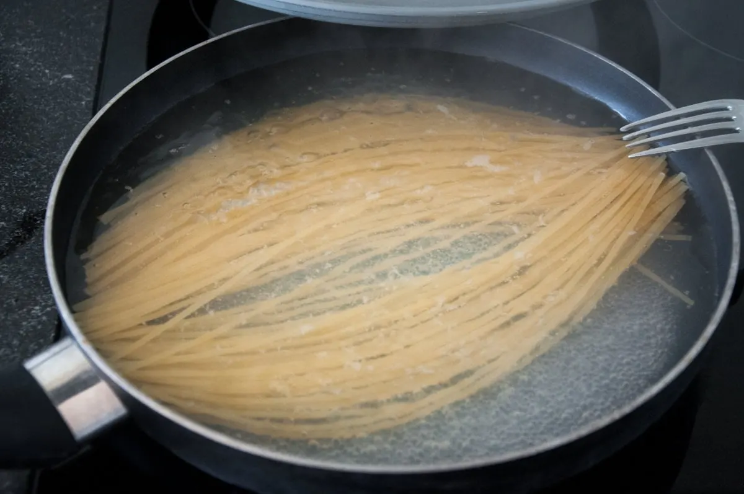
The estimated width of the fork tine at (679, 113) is 3 mm.
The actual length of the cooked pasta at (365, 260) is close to 267 mm.
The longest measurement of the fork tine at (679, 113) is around 49 mm.
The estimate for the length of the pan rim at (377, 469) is 226 mm.
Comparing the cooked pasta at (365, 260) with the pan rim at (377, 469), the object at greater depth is the cooked pasta.
